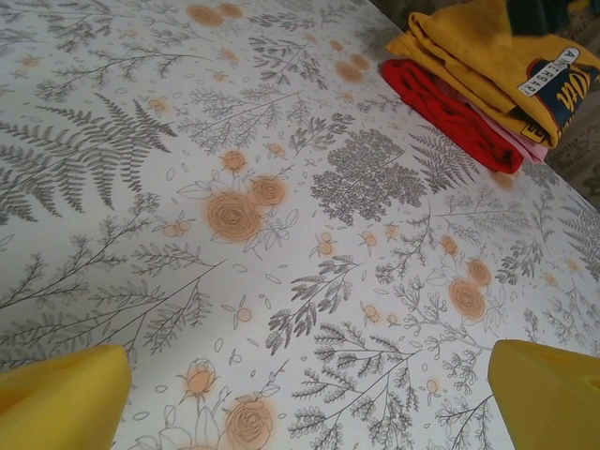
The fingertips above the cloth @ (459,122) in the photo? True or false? false
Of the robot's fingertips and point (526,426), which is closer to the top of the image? the robot's fingertips
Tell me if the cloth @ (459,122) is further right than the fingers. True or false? true
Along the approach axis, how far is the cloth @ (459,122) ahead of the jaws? 40.1 centimetres
